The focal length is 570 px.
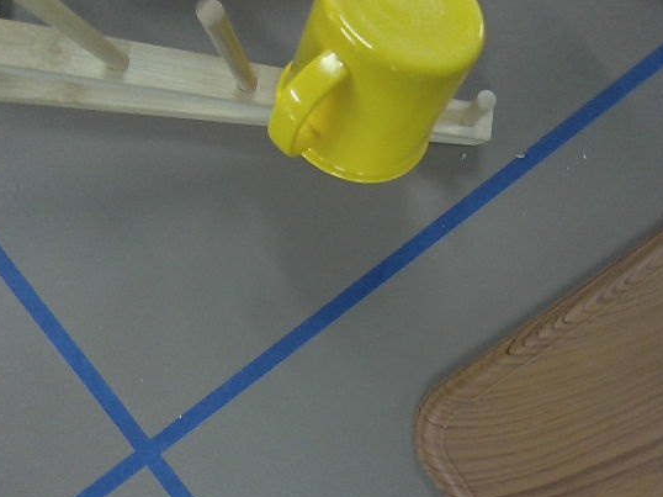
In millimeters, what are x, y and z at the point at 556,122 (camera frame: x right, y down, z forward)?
(125, -70, 317)

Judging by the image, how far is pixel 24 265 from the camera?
0.317 m

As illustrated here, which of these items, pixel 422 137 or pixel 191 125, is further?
pixel 191 125

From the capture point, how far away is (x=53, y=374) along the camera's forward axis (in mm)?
316

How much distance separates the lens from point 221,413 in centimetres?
31.6

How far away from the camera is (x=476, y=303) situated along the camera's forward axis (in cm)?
31.6

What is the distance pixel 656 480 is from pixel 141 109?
0.340m

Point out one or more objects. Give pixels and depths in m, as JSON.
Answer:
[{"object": "yellow cup", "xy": [377, 65], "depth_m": 0.203}]

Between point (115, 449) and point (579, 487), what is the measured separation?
0.254 m

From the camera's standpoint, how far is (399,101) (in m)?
0.215

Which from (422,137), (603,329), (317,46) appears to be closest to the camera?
(317,46)

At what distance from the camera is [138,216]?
31.7 cm

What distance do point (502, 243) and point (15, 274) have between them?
0.269 metres

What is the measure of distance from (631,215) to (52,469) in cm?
35.1

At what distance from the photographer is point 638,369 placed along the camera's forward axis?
0.992ft

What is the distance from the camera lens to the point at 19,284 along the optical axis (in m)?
0.316

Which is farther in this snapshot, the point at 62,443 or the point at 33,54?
the point at 62,443

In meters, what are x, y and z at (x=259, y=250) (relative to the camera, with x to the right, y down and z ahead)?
(-0.040, 0.001, 0.317)
